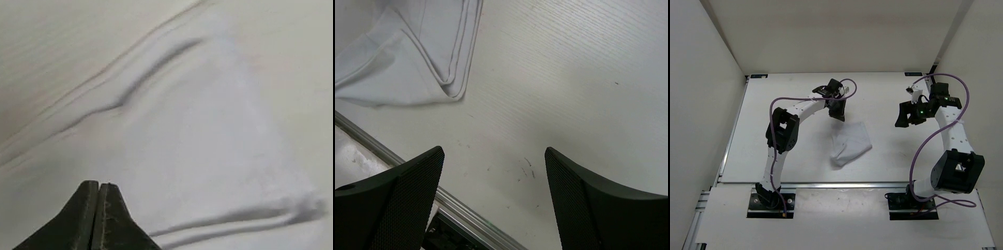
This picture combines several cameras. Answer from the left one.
1. What depth would a depth sensor at the camera report for the clothing near 187,141?
Around 23.7 centimetres.
2. does the surface at 204,62 sit closer to the lens than the surface at 71,206 does
(Y/N)
N
3. Determine whether the surface at 318,231 is positioned at a distance of less than 50 centimetres from the camera. (Y/N)
Y
4. Please tell me the depth of the surface at 56,21 as seen from the camera.
17.7 centimetres or so.
